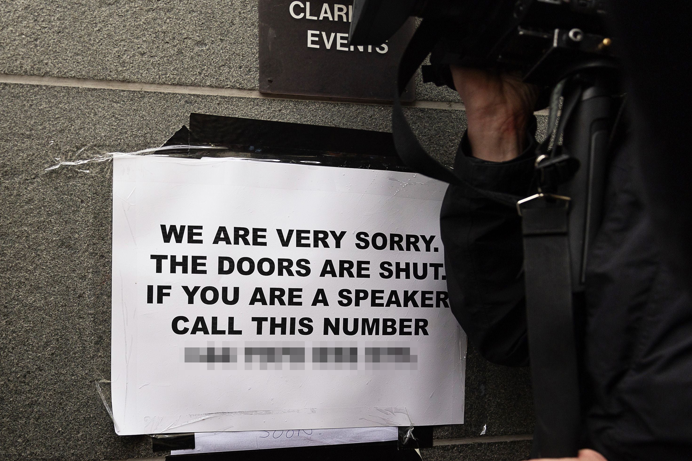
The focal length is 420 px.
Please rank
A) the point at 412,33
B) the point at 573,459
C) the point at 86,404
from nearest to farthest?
1. the point at 573,459
2. the point at 86,404
3. the point at 412,33

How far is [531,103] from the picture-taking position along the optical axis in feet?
1.90

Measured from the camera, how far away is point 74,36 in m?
0.66

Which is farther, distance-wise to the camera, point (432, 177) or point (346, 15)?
point (346, 15)

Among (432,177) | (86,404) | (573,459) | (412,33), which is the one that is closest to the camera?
(573,459)

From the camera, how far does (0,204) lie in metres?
0.63

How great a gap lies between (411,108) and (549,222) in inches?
15.6

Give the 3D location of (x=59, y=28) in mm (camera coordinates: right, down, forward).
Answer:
(-458, -323, 659)

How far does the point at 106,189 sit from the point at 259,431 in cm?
46

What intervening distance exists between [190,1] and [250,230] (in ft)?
1.32

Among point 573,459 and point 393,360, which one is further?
point 393,360

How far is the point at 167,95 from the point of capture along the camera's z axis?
2.26 ft

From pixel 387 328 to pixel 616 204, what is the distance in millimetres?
414

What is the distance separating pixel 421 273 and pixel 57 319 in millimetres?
593

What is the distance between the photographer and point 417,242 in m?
0.75

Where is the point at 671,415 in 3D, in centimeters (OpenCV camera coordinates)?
(27, 15, 35)

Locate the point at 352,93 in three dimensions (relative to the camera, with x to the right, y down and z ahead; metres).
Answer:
(0.01, -0.25, 0.75)

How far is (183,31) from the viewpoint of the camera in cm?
69

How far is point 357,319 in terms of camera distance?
2.34ft

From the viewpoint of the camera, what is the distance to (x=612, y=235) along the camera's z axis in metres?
0.41

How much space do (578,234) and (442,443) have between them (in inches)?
19.6

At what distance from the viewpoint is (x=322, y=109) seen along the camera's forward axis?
2.43ft
